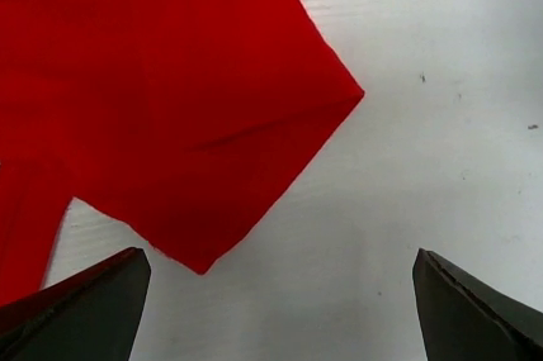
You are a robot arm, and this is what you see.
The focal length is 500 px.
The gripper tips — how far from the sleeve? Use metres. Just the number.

0.063

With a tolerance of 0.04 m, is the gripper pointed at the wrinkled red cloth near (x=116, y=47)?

no

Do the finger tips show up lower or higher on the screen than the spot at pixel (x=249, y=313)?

higher

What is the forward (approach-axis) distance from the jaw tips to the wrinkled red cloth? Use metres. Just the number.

0.059

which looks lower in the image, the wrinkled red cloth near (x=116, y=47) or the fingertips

the fingertips

